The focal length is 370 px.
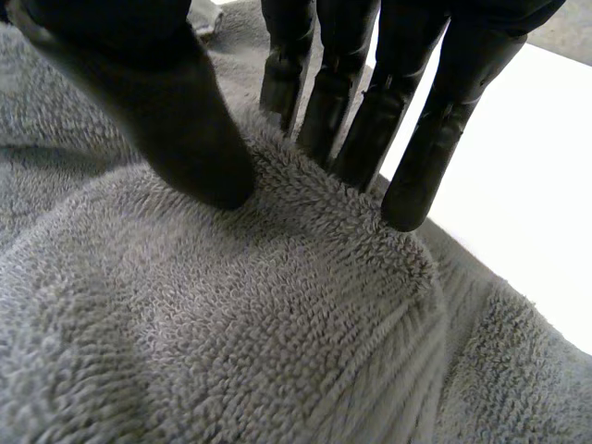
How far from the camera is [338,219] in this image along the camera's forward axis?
0.130m

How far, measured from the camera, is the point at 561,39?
1.669 ft

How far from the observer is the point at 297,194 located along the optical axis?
0.130 m

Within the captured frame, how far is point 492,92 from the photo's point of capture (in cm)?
35.3

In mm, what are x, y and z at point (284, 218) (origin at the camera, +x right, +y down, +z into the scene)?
(-3, 0, 130)

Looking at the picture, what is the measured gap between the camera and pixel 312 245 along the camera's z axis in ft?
0.419

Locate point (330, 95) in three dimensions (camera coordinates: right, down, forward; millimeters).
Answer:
(14, -46, 135)

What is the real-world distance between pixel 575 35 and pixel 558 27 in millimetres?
27

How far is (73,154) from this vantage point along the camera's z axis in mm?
151

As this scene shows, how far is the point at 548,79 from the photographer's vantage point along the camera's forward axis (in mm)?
414

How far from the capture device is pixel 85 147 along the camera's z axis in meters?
0.151

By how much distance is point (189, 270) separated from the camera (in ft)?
0.400

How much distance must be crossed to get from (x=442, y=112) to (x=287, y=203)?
2.28 inches

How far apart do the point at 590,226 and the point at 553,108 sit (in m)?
0.161

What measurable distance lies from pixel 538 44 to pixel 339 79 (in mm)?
568

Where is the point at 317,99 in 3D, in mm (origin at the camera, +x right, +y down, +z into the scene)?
(9, -45, 136)
